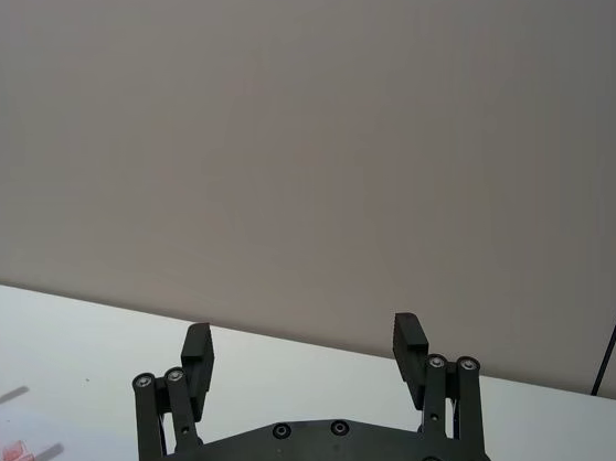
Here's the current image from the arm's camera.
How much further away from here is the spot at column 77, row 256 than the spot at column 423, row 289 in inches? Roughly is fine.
4in

